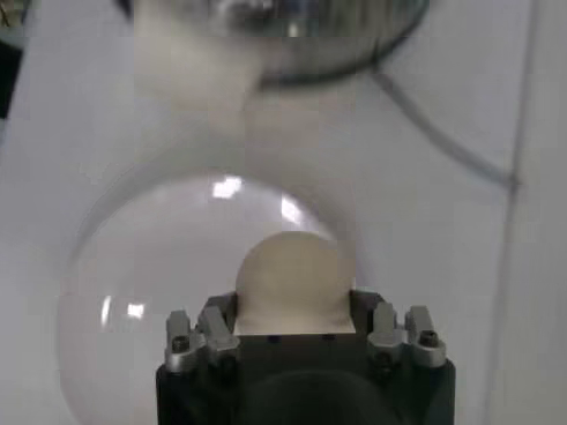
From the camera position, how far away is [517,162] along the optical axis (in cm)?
49.2

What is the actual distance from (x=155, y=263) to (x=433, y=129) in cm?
37.0

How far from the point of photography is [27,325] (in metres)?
0.40

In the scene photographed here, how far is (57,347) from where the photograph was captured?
38.6cm

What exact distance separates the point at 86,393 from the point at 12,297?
4.97 inches

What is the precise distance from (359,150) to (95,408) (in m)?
0.41

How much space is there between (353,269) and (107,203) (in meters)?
0.29

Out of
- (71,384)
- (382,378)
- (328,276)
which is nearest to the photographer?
(382,378)

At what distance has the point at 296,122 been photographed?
1.496 ft

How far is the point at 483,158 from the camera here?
19.11 inches

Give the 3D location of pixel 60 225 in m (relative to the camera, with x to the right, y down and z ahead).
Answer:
(-0.239, 0.014, 0.410)

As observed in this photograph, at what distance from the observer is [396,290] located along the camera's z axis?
45.5cm

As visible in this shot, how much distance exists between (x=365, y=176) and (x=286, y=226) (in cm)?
11.7

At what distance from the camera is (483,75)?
49.6 centimetres

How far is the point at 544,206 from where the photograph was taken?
0.49 meters

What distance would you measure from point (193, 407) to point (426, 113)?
457 millimetres

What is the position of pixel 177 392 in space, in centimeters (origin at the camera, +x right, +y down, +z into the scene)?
(-3.5, 5.9, 12.6)

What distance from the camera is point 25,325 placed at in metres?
0.40

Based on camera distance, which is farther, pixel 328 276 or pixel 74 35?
pixel 74 35

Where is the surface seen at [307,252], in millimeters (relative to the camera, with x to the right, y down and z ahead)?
(15, 24, 234)

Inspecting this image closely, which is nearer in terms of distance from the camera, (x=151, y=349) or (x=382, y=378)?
(x=382, y=378)

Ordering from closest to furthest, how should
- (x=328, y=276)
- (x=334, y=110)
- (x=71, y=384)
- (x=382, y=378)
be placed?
(x=382, y=378) → (x=328, y=276) → (x=71, y=384) → (x=334, y=110)

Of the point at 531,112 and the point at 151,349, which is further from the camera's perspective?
the point at 531,112
